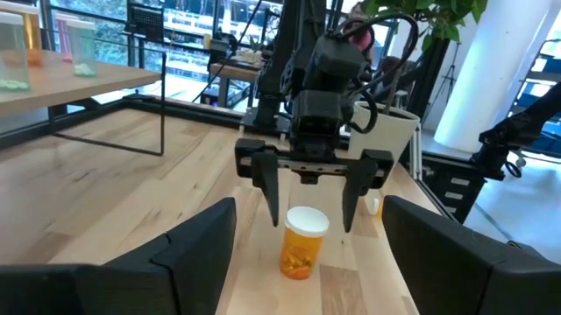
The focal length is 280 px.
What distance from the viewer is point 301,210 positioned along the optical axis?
308mm

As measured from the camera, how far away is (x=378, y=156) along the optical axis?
32.1 cm

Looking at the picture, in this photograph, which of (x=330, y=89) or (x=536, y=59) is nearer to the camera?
(x=330, y=89)

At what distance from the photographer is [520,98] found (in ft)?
11.885

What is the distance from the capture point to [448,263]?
0.229ft

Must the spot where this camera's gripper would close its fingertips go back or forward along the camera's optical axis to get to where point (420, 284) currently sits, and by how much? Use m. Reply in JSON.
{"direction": "back", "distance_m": 0.027}

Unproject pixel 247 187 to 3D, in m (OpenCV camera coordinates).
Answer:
(-0.059, 0.045, 0.465)

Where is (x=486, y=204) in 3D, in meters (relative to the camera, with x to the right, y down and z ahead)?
(1.981, 0.431, 2.735)

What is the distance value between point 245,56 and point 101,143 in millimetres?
1976

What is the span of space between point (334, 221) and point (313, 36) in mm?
284

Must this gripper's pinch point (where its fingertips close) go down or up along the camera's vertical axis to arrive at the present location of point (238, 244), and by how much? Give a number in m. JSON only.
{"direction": "down", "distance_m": 0.081}

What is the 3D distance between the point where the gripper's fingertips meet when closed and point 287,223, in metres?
0.185

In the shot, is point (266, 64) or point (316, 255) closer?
point (316, 255)

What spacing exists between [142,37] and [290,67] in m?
4.415

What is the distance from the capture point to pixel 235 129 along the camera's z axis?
730 mm

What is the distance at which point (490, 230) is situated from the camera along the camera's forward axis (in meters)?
2.260

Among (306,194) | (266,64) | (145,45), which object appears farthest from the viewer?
(145,45)

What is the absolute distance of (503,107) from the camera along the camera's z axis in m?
3.641

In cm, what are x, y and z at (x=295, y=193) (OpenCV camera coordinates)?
(2.1, 5.6, 47.7)

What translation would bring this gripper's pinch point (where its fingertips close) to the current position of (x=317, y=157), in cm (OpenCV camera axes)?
(3.0, -2.3, 22.4)

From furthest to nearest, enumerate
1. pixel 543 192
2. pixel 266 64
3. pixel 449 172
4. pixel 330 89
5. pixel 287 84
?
pixel 543 192 → pixel 449 172 → pixel 266 64 → pixel 287 84 → pixel 330 89

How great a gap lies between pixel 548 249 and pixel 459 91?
7.319 feet

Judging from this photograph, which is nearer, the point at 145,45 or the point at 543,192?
the point at 543,192

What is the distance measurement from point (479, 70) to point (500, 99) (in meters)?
0.466

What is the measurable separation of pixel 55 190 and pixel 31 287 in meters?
0.423

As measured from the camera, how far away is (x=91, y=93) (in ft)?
1.019

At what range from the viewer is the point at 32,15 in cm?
32.6
